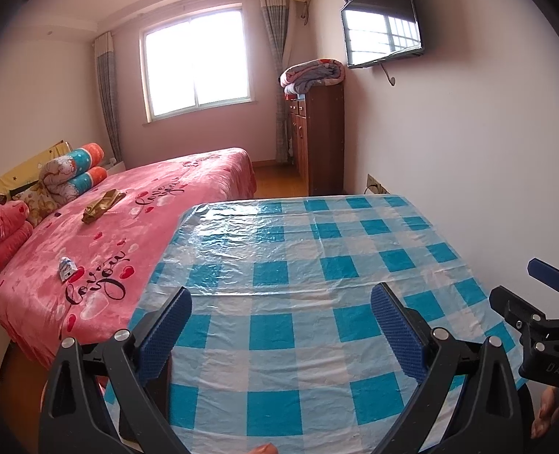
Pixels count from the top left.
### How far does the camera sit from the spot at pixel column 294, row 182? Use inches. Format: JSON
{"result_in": 87.6}

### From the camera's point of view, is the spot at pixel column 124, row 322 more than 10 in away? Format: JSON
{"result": true}

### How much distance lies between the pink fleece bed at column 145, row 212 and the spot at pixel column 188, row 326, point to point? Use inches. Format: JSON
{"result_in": 29.6}

